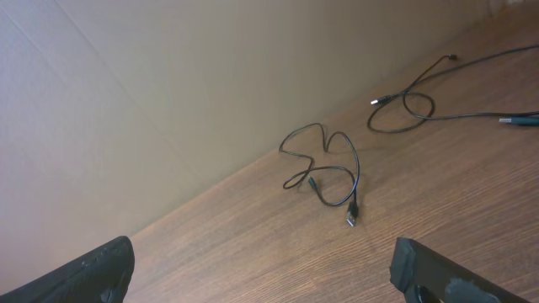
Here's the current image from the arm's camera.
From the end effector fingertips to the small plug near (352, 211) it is 10.6 inches.
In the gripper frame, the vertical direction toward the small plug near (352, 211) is down.
